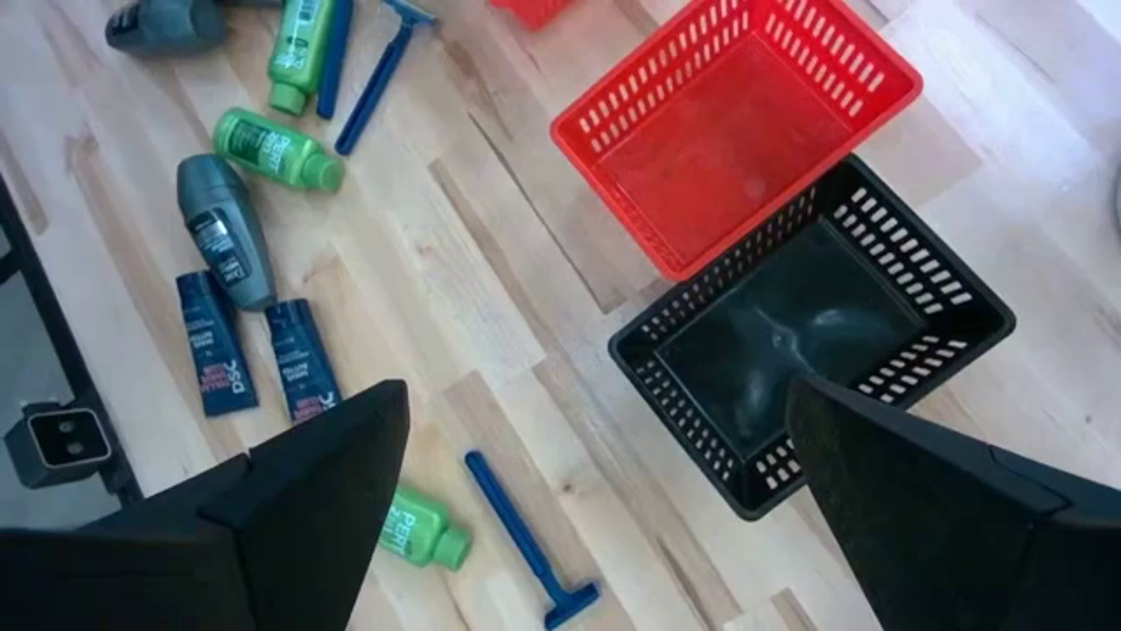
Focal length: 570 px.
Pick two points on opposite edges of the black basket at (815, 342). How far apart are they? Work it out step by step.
Real size ≈ 15.5 cm
Edge pixels: (673, 435), (938, 239)
Apparent size = √((938 − 673)² + (435 − 239)²) = 330 px
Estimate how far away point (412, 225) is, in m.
0.389
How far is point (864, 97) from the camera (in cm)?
30.0
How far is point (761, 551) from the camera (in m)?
0.319
